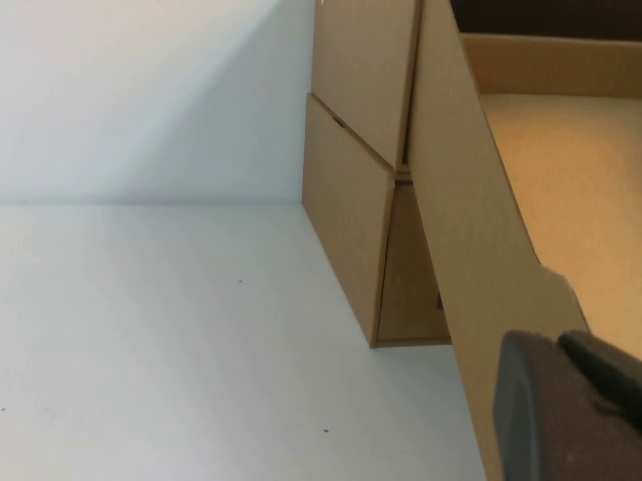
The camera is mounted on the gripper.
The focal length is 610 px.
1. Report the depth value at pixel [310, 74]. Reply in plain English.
Its depth is about 60.9 cm.
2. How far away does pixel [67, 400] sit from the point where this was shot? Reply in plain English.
Looks like 36.6 cm.
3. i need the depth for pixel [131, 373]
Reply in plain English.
The camera is 39.2 cm from pixel [131, 373].
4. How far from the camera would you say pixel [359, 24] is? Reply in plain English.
Its depth is about 44.0 cm.
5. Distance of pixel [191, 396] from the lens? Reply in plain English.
Its depth is about 37.5 cm.
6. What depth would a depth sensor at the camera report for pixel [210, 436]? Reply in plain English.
About 34.5 cm.
